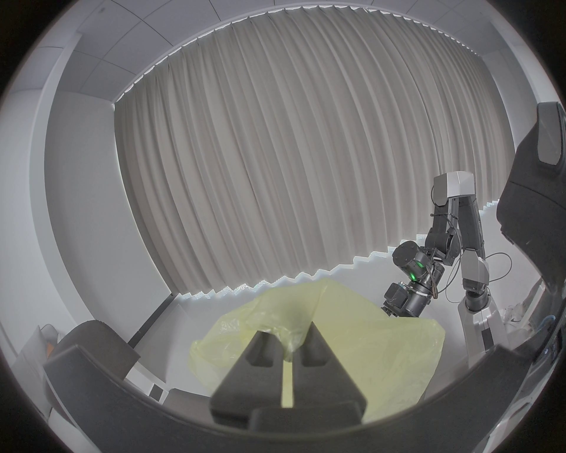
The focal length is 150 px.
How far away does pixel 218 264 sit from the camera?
4.839 ft

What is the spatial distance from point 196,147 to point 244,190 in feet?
2.004

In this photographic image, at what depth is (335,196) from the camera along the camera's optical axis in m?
1.232

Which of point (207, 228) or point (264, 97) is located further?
point (207, 228)

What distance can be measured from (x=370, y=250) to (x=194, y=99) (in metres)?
2.227

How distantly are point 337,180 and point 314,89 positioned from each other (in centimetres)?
78.0

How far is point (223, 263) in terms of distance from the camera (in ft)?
4.856

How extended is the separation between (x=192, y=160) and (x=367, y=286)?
189.6cm

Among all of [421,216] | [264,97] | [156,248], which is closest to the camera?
[264,97]

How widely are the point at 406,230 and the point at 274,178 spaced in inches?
54.63

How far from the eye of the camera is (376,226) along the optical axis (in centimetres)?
128.8

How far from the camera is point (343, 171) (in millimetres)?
1168

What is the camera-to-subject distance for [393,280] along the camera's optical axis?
1.029m

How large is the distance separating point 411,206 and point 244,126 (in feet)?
5.480

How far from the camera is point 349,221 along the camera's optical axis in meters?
1.311

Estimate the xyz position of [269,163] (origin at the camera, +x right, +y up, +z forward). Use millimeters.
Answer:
(-116, 537, 1213)

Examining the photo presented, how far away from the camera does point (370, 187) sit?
3.858 ft

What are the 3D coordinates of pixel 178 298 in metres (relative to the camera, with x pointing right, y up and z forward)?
(-1.423, -0.950, 1.689)

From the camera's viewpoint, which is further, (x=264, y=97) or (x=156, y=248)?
(x=156, y=248)

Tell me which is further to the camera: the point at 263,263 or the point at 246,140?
the point at 263,263

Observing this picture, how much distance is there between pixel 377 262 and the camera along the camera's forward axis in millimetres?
1326

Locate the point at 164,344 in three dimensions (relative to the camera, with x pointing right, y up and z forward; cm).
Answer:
(-109.3, -107.1, 95.5)

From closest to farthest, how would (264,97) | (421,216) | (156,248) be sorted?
(264,97)
(421,216)
(156,248)
